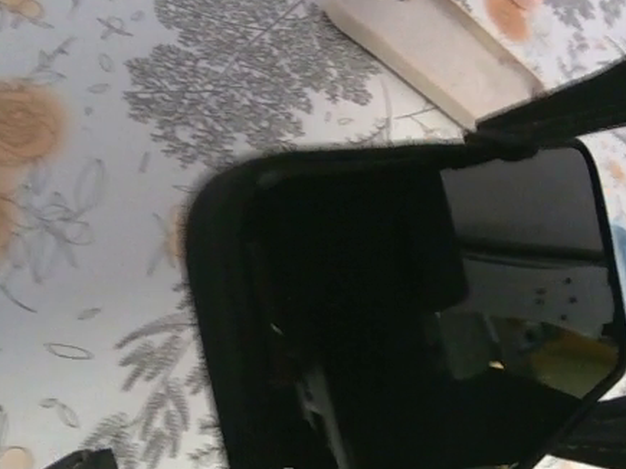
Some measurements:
Prompt: does the camera sit more than 14 in from pixel 13,380
Answer in JSON.
Response: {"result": false}

Prompt: Which sits in front relative to the camera, pixel 325,419 or pixel 87,141? Answer in JSON.
Response: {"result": "pixel 325,419"}

Prompt: How far from the camera would you say pixel 138,340 is in inches? Answer in JSON.
Response: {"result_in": 8.2}

Prompt: What depth does the camera see pixel 356,212 at in inches? Answer in JSON.
Response: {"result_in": 4.6}

Prompt: i need the depth for pixel 239,439
Give it in inches. Answer in JSON.
Response: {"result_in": 3.6}

